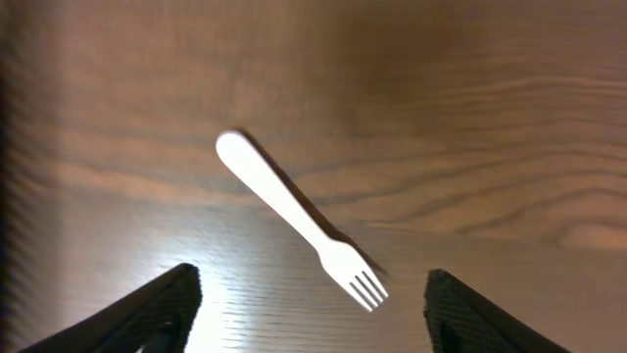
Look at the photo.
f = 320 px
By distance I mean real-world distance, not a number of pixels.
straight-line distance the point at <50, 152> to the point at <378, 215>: 9.4 inches
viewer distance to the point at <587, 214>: 9.2 inches
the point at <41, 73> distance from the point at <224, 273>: 7.5 inches
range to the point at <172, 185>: 9.0 inches
